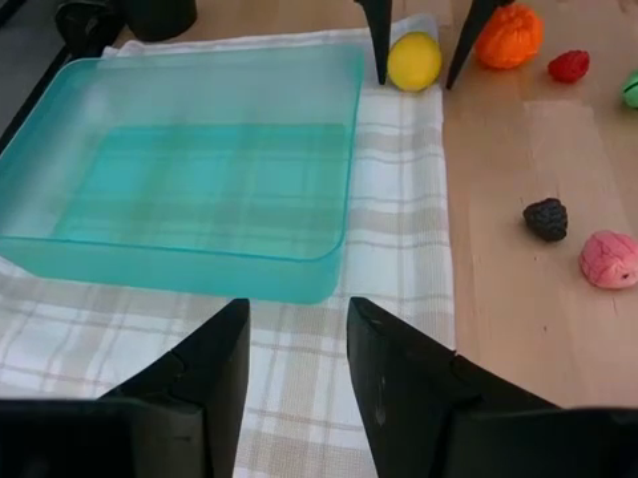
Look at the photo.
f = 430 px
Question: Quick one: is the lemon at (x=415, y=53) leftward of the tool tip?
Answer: no

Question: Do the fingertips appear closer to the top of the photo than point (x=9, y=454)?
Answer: Yes.

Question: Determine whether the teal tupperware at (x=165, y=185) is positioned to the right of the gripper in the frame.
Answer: no

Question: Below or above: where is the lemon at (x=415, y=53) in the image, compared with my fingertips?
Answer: Above.

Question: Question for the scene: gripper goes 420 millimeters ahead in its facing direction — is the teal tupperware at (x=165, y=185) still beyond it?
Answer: no

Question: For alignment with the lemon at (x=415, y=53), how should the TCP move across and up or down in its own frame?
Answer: 112 millimeters right / 82 millimeters up.

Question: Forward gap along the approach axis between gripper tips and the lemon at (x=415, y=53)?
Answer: 278 millimeters forward.

